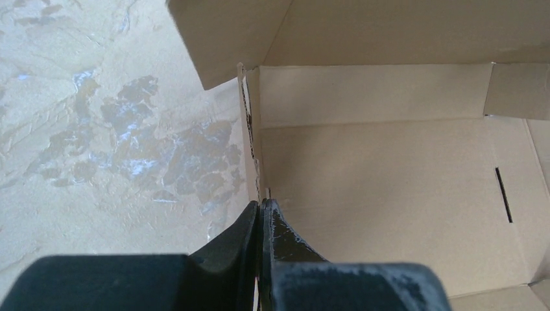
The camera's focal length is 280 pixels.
The depth of the surface at <106, 288> is 31 millimetres.
From the surface at <366, 60> to the surface at <235, 199> it is 193 millimetres.
The depth of the surface at <170, 215> is 241 millimetres.
As for the surface at <120, 286> and the surface at <482, 131>, the farther away is the surface at <482, 131>.
In camera coordinates, the surface at <353, 152> has a depth of 288 millimetres.
In the real scene, the surface at <353, 152> and the surface at <106, 288> are separated by 275 millimetres, point to point.
